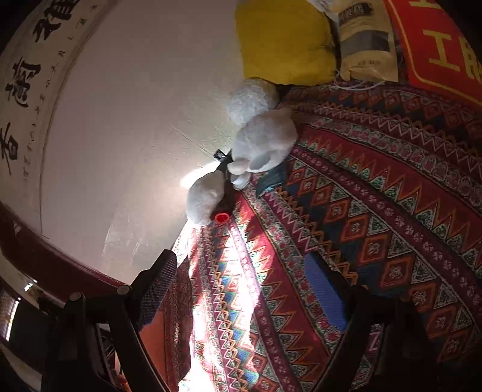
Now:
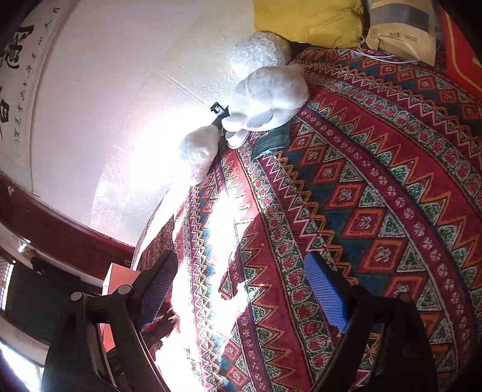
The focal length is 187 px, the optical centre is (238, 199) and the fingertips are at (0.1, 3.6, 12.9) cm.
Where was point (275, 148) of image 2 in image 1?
[275, 185]
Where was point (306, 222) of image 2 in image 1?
[308, 238]
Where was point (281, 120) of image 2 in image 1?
[278, 160]
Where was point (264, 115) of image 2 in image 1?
[263, 158]
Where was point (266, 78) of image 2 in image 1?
[261, 124]
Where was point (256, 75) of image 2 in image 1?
[253, 122]
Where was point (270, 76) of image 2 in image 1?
[264, 122]
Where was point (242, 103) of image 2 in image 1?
[243, 149]
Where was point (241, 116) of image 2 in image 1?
[244, 160]
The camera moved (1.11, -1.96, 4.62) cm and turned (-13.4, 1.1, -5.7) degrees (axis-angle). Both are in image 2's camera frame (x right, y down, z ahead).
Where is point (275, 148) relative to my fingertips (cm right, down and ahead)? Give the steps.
Match in image 1: (275, 185)
Lens distortion: small
With the camera's turn undone = (275, 185) rotated by (13.4, -1.1, 5.7) degrees = (276, 143)
Shift in y = 143 - 148 = -5 px, too small to triangulate
Depth by eye ≈ 28.3 cm
Right of the camera ≈ 5.8 cm
Down from the camera ≈ -8.0 cm
Offset = (right, down, depth) - fingertips = (5.8, -8.0, 28.3) - (0.1, 3.6, 12.9) = (5.7, -11.6, 15.4) cm
Between the fingers? no
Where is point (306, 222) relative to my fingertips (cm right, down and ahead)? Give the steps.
Match in image 1: (308, 238)
Lens distortion: too large to triangulate
Depth by eye ≈ 19.5 cm
Right of the camera ≈ 7.4 cm
Down from the camera ≈ 2.5 cm
Offset = (right, down, depth) - fingertips = (7.4, 2.5, 19.5) - (0.1, 3.6, 12.9) = (7.3, -1.1, 6.6) cm
Between the fingers? no
